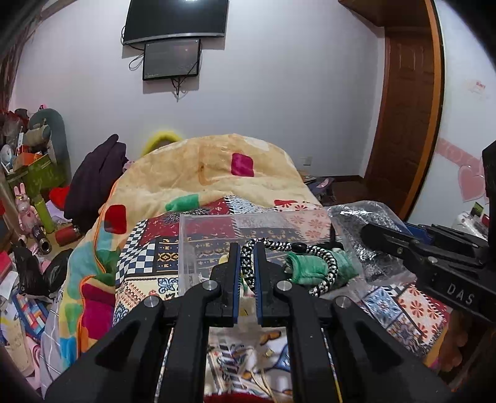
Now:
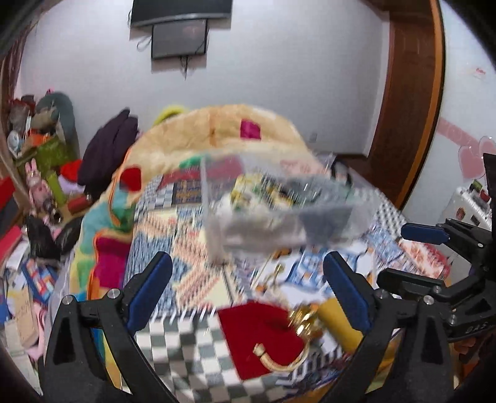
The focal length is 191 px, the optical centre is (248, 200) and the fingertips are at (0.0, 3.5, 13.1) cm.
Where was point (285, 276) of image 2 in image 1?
[273, 363]
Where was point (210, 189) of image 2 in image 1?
[192, 256]
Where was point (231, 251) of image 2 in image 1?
[217, 335]
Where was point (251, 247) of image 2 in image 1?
[237, 332]
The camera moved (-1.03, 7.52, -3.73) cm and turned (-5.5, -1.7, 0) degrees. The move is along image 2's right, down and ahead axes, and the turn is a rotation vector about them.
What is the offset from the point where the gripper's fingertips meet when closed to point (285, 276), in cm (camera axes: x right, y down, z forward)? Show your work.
In image 1: (273, 363)
Lens distortion: too large to triangulate
Depth by eye ≈ 20.7 cm
Right of the camera ≈ 4.4 cm
Down from the camera ≈ 8.9 cm
Offset = (right, down, depth) - fingertips = (4.4, 8.9, 20.7) - (0.0, 3.5, 13.1) = (4.4, 5.4, 7.6) cm
Between the fingers? no
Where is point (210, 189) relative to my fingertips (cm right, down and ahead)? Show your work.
In image 1: (192, 256)
Lens distortion: small
With the camera's turn undone = (192, 256) rotated by (5.5, 1.7, 0) degrees = (199, 236)
Disparity in y = 236 - 189 = 47 px
Pixels from centre = 236 - 200 = 36 px
Depth = (focal length · move down - pixels from centre · move ahead) / disparity = (191 · 7.52 - 36 · (-3.73)) / 47 = (1436.32 - (-134.28)) / 47 = 1570.6 / 47 = 33.4 cm
Right of the camera = (x - centre x) · depth / focal length = (210 - 248) · 33.4 / 191 = -6.6 cm
Down from the camera = (y - centre y) · depth / focal length = (189 - 200) · 33.4 / 191 = -1.9 cm
Offset = (right, down, depth) - fingertips = (-6.6, -1.9, 33.4) - (0.0, 3.5, 13.1) = (-6.6, -5.4, 20.3) cm
Between the fingers? no
